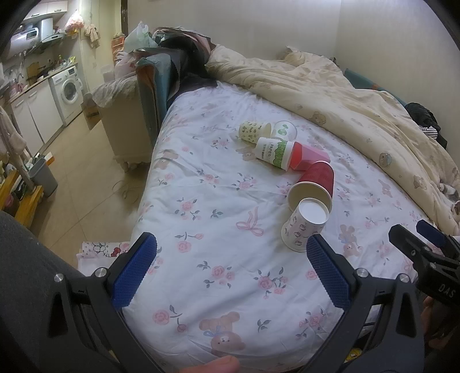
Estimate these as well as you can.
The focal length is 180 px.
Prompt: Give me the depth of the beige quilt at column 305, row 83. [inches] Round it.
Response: approximately 31 inches

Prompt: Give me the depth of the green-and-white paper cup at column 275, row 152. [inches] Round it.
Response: approximately 15 inches

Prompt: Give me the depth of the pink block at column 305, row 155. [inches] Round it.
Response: approximately 15 inches

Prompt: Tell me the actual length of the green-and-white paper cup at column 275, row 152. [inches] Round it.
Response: approximately 3 inches

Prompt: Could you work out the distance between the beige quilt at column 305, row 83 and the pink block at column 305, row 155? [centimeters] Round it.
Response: approximately 66 centimeters

